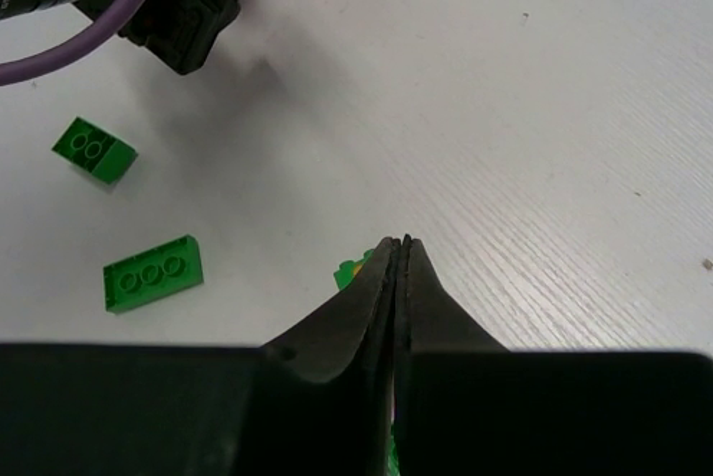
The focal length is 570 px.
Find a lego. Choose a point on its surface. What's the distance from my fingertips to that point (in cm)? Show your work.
Where the fingertips would meet: at (402, 252), depth ≈ 14.9 cm
Lego: at (168, 268), depth ≈ 37.2 cm
Forward = object depth - fingertip depth = 37.2 - 14.9 = 22.3 cm
Right of the fingertips ≈ -16.4 cm
Down from the fingertips ≈ 3.5 cm
Distance = √(forward² + right² + down²) = √(22.3² + (-16.4)² + 3.5²) = 27.9 cm
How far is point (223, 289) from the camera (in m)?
0.366
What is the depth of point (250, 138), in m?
0.407
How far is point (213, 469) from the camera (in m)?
0.030
